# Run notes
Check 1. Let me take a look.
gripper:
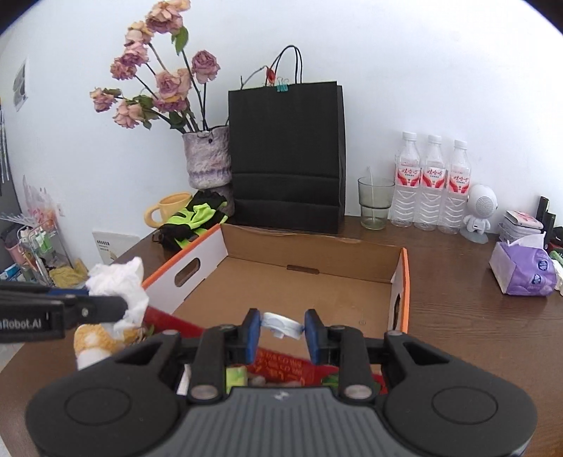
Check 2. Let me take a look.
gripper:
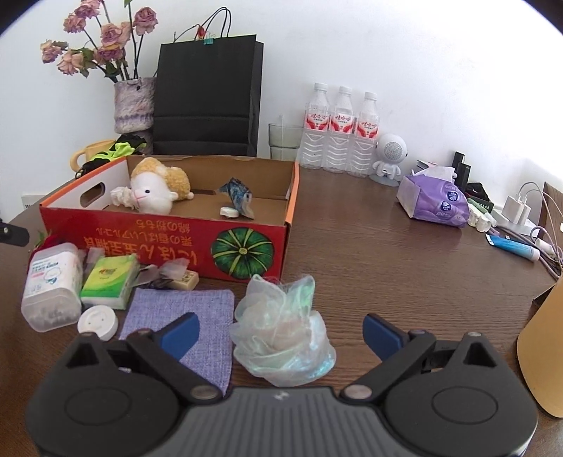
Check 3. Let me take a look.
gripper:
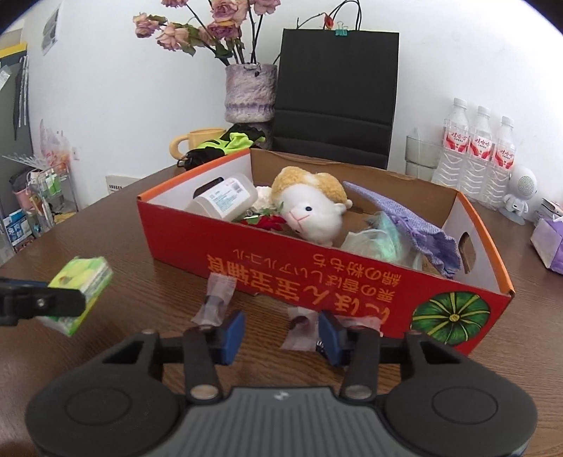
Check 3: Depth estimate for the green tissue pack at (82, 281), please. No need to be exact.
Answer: around 0.15 m
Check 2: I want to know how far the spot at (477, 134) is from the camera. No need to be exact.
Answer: around 0.56 m
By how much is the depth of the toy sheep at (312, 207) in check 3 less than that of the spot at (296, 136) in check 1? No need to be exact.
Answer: 0.23 m
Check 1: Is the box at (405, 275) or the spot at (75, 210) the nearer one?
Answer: the box at (405, 275)
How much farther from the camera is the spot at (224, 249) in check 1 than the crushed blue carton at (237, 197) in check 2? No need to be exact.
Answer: 0.14 m
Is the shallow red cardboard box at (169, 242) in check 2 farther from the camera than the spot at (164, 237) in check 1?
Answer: no
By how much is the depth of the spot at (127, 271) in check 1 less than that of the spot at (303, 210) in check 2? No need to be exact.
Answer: 0.25 m
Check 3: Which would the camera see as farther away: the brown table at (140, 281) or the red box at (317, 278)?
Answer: the brown table
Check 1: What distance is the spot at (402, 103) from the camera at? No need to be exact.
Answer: around 0.48 m
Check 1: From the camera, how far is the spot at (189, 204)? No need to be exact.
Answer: around 0.61 m
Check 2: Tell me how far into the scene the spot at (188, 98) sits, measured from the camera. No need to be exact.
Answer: around 0.50 m
